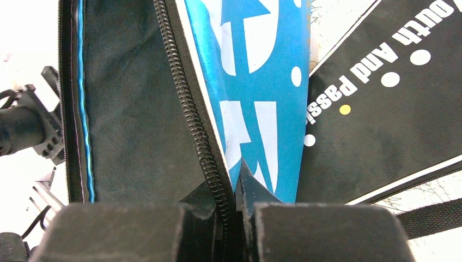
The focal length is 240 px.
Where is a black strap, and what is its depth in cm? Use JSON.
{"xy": [435, 218], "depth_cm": 17.6}
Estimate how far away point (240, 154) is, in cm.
12.1
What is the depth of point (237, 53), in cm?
12.3
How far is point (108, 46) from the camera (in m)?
0.190
